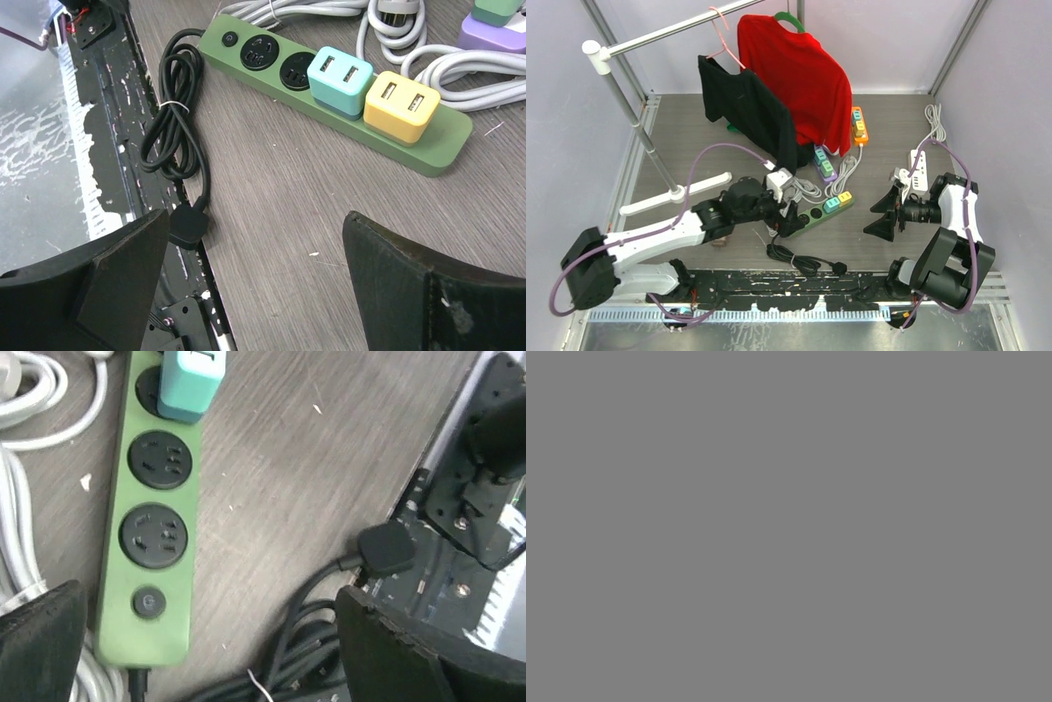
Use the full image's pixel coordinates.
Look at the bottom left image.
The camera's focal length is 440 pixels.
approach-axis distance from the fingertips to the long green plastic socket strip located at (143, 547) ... 6.0 cm
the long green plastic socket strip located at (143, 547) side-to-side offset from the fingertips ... 3.5 cm to the left
